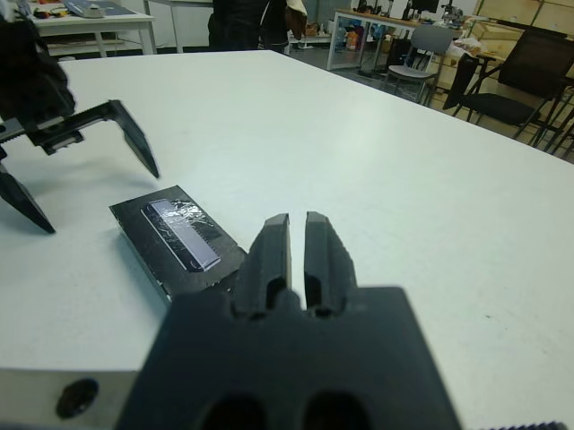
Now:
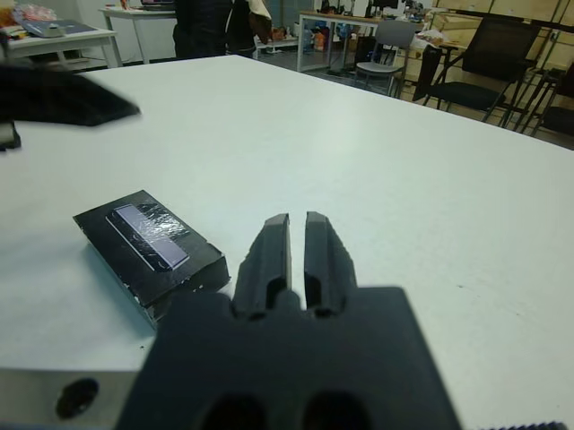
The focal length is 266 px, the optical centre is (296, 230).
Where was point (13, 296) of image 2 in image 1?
[45, 280]
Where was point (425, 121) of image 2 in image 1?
[460, 136]
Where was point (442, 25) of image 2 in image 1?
[481, 34]
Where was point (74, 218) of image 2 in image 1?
[111, 207]
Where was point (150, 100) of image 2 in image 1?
[183, 91]
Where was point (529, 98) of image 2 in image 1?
[565, 117]
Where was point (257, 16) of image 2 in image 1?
[293, 11]
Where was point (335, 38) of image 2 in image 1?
[369, 39]
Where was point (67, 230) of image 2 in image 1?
[103, 219]
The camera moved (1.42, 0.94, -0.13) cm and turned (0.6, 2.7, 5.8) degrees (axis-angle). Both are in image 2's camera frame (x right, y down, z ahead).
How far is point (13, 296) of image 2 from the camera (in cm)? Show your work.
In image 1: (45, 280)
Lens distortion: too large to triangulate
Depth by eye ≈ 17.0 cm
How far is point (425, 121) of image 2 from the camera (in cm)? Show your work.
In image 1: (460, 136)
Lens distortion: small
With the camera's turn undone = (460, 136) rotated by (-0.6, -2.7, -5.8) degrees = (433, 127)
Disparity in x = 433 - 425 = 8 px, too small to triangulate
Depth by eye ≈ 47.3 cm
